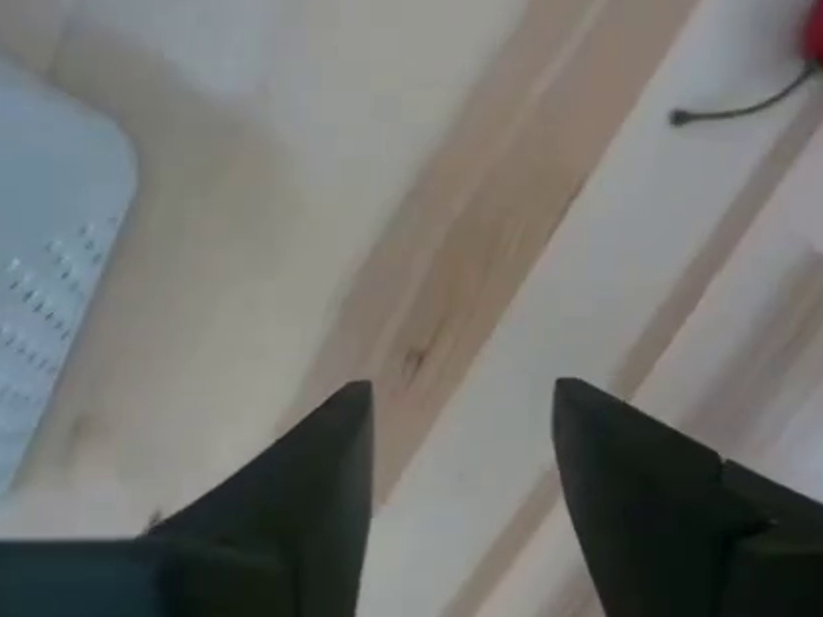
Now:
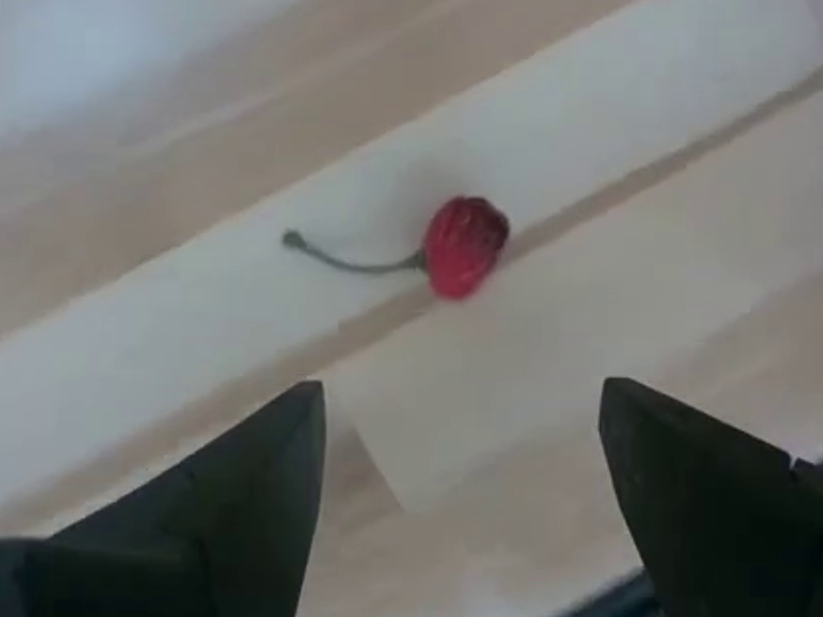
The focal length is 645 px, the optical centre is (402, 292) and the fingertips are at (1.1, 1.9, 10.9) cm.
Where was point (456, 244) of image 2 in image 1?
out of view
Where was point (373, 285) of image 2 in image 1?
[774, 113]
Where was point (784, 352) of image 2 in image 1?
out of view
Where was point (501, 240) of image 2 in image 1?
out of view
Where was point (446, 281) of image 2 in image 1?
out of view
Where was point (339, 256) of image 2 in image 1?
[730, 107]
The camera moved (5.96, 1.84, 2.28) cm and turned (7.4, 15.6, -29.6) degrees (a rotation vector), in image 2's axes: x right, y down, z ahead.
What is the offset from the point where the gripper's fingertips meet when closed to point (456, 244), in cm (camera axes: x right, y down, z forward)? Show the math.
Match in image 1: out of view, so can't triangulate
Estimated depth ≈ 14.6 cm
Right of the camera = (x - centre x) * depth / focal length = (456 - 402) * 14.6 / 645 = 1.2 cm
Down from the camera = (y - centre y) * depth / focal length = (244 - 292) * 14.6 / 645 = -1.1 cm
From the fingertips = (right, down, depth) - fingertips = (1.2, -1.1, 14.6) - (1.1, 1.9, 10.9) = (0.1, -3.0, 3.7) cm
Between the fingers? no
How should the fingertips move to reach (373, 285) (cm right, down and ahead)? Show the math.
Match in image 1: (774, 113)
Lens distortion: small
With the camera's turn undone = (774, 113) rotated by (-7.4, -15.6, 29.6) degrees = (585, 351)
Disparity in x = 585 - 373 = 212 px
Pixels from centre = 585 - 402 = 183 px
Depth = (focal length * move right - pixels from centre * move ahead) / disparity = (645 * 5.96 - 183 * 2.28) / 212 = (3844.2 - 417.24) / 212 = 3426.96 / 212 = 16.2 cm
Right of the camera = (x - centre x) * depth / focal length = (373 - 402) * 16.2 / 645 = -0.7 cm
Down from the camera = (y - centre y) * depth / focal length = (285 - 292) * 16.2 / 645 = -0.2 cm
From the fingertips = (right, down, depth) - fingertips = (-0.7, -0.2, 16.2) - (1.1, 1.9, 10.9) = (-1.8, -2.1, 5.3) cm
Between the fingers? no
